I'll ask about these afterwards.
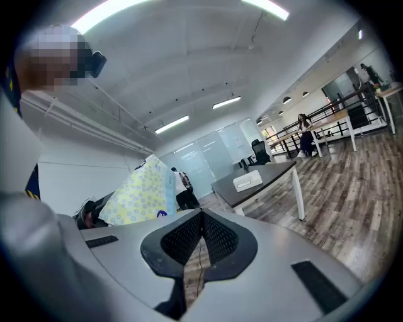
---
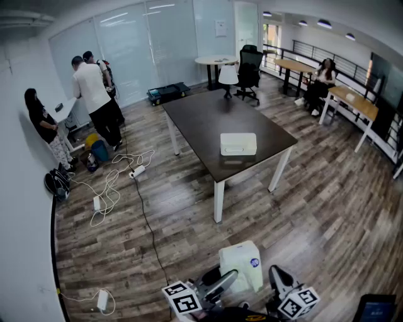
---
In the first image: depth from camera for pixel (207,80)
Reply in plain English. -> The estimated depth of pixel (207,80) from the camera is 2.67 m.
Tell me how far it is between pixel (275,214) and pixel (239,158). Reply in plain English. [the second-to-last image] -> Pixel (239,158) lies at a distance from pixel (275,214) of about 3.16 m.
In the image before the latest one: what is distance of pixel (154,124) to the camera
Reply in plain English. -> The z-distance from the camera to pixel (154,124) is 3.31 m.
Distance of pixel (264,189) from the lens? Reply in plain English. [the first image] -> The distance from the camera to pixel (264,189) is 0.66 m.
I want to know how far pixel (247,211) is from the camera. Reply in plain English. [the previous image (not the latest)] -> The camera is separated from pixel (247,211) by 1.53 m.
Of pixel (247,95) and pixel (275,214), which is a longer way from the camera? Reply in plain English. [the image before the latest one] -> From the camera's viewpoint, the farther of pixel (247,95) and pixel (275,214) is pixel (247,95).
